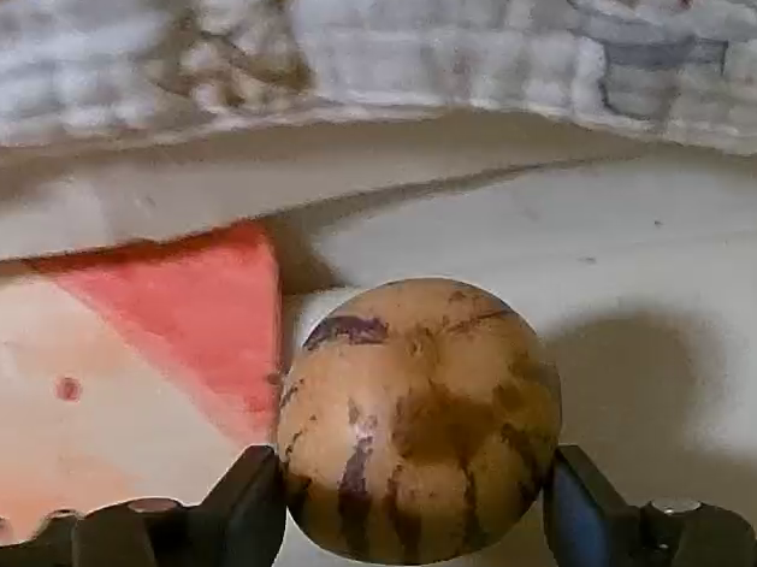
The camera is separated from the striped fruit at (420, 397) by 12.5 centimetres.
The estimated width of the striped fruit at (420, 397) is 4.3 centimetres.
